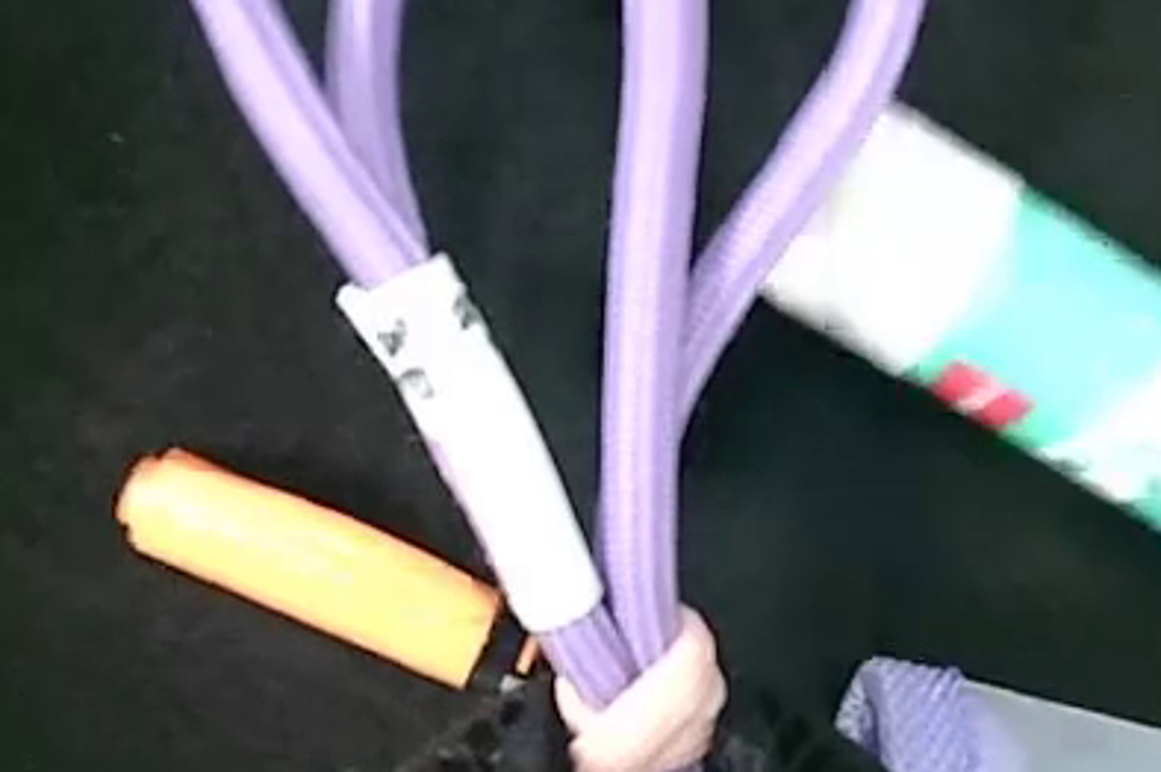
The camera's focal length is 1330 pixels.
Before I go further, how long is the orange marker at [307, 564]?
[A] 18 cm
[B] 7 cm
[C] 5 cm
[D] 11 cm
[C] 5 cm
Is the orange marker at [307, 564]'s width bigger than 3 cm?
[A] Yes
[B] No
[B] No
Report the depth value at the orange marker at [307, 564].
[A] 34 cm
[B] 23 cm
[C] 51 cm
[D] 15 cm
[D] 15 cm
